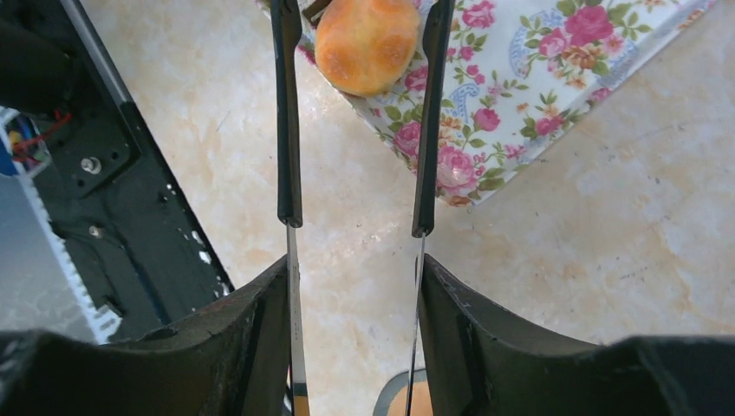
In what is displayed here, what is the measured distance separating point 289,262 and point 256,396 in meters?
0.051

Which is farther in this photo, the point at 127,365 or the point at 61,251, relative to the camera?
the point at 61,251

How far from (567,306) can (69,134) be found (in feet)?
1.306

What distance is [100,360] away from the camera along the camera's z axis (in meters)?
0.040

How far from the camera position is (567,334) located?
0.753ft

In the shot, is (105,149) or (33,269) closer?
(105,149)

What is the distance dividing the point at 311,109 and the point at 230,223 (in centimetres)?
10.5

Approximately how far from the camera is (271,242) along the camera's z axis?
27.6cm

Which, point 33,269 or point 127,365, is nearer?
point 127,365

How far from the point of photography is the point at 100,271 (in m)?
0.304

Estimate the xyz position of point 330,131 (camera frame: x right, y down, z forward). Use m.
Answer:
(-0.026, -0.056, 0.265)

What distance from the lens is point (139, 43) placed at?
0.996ft

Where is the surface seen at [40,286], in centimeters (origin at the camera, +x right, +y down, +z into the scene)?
(-28.2, 6.5, 31.9)

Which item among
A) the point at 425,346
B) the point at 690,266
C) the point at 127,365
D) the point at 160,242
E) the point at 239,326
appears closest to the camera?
the point at 127,365

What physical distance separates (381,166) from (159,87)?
0.641ft

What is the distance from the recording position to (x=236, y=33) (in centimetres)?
28.3

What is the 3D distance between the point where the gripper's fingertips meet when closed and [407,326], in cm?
12.3

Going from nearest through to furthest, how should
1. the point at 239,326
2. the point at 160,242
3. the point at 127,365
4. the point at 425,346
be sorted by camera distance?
the point at 127,365
the point at 239,326
the point at 425,346
the point at 160,242

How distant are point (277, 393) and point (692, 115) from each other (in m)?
0.261

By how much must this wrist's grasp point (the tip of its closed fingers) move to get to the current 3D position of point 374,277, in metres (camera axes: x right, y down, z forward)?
(0.008, 0.026, 0.109)

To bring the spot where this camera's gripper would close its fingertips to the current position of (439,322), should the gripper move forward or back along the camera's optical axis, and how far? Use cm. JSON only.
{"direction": "back", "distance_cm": 4.4}

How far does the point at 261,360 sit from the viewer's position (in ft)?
0.303

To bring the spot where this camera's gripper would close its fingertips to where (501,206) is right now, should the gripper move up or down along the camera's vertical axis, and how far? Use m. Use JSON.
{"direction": "up", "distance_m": 0.023}

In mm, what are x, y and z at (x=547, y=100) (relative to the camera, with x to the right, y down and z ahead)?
(110, -68, 228)

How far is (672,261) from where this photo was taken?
0.216 meters

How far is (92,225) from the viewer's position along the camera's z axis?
307mm

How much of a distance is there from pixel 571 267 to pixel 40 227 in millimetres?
420
